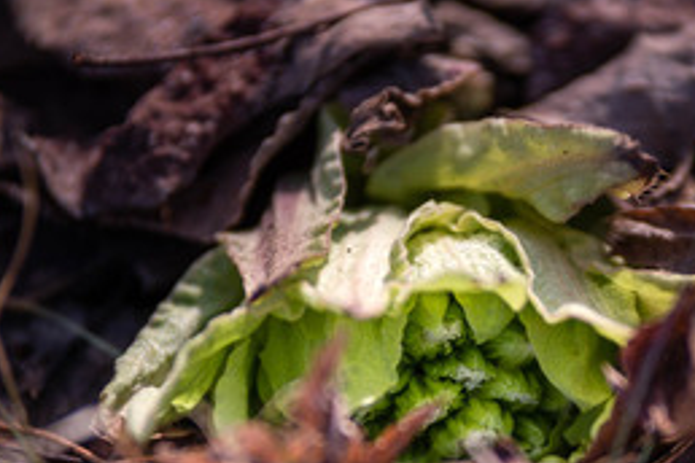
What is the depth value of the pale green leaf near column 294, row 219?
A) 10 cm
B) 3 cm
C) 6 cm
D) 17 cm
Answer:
D
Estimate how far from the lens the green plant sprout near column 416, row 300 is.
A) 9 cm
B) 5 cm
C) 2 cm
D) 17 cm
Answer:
D
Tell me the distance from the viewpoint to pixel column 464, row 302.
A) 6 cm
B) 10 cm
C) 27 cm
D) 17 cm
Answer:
D
